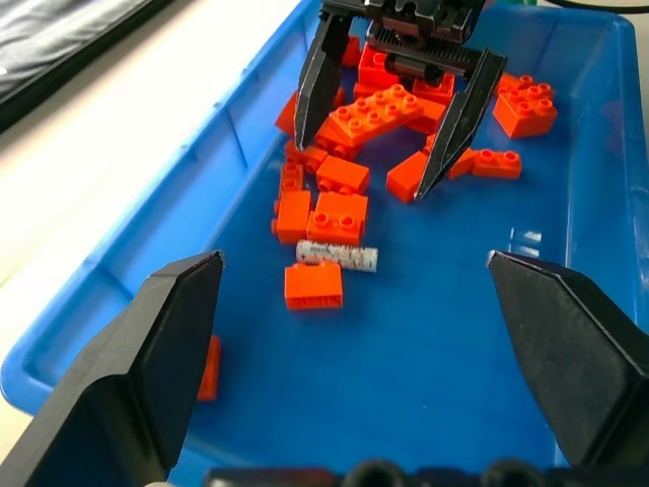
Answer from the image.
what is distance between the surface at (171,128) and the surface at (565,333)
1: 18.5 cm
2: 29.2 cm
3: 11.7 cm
2
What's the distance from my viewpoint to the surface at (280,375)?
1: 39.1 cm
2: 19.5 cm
2
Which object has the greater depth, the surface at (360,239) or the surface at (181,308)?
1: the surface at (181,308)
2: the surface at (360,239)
2
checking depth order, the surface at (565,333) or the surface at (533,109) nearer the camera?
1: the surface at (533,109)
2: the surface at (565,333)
2
